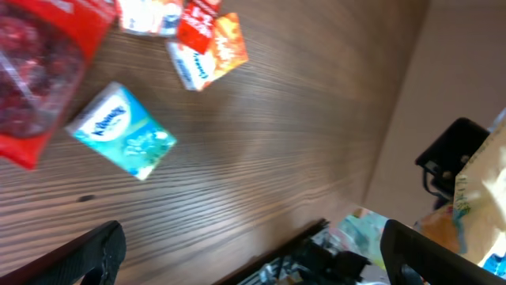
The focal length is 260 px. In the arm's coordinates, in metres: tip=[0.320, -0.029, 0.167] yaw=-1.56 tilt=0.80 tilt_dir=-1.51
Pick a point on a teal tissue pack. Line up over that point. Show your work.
Teal tissue pack: pixel (122, 130)
Where the gripper would land: (106, 128)
Error right in the image ≈ 0.011 m
Error up in the image ≈ -0.004 m
Image right, in the arm's axes = (cos(yaw), sin(yaw)) = (cos(-1.56), sin(-1.56)) = (0.011, -1.000)
Image up, in the arm's axes = (-sin(yaw), cos(yaw)) = (1.000, 0.011)
Move = error right × image right + error up × image up = 0.011 × (0.011, -1.000) + (-0.004) × (1.000, 0.011) = (-0.004, -0.011) m
Target = tip + move = (0.320, -0.029) + (-0.004, -0.011) = (0.316, -0.040) m
Length of the move = √((-0.004)² + (-0.011)²) = 0.012 m
Lined up before the move (within 0.02 m)? 0.012 < 0.02, so yes
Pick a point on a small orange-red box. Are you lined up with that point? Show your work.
Small orange-red box: pixel (210, 47)
Where the gripper would land: (106, 128)
Error right in the image ≈ 0.101 m
Error up in the image ≈ 0.053 m
Image right, in the arm's axes = (cos(yaw), sin(yaw)) = (cos(-1.56), sin(-1.56)) = (0.011, -1.000)
Image up, in the arm's axes = (-sin(yaw), cos(yaw)) = (1.000, 0.011)
Move = error right × image right + error up × image up = 0.101 × (0.011, -1.000) + 0.053 × (1.000, 0.011) = (0.054, -0.100) m
Target = tip + move = (0.320, -0.029) + (0.054, -0.100) = (0.374, -0.129) m
Length of the move = √(0.054² + (-0.100)²) = 0.114 m
Lined up (within 0.02 m)? 0.114 ≥ 0.02, so no
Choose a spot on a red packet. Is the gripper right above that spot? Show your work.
Red packet: pixel (32, 71)
Where the gripper would land: (106, 128)
Error right in the image ≈ -0.034 m
Error up in the image ≈ 0.047 m
Image right, in the arm's axes = (cos(yaw), sin(yaw)) = (cos(-1.56), sin(-1.56)) = (0.011, -1.000)
Image up, in the arm's axes = (-sin(yaw), cos(yaw)) = (1.000, 0.011)
Move = error right × image right + error up × image up = -0.034 × (0.011, -1.000) + 0.047 × (1.000, 0.011) = (0.047, 0.035) m
Target = tip + move = (0.320, -0.029) + (0.047, 0.035) = (0.367, 0.006) m
Length of the move = √(0.047² + 0.035²) = 0.059 m
Lined up (within 0.02 m)? 0.059 ≥ 0.02, so no
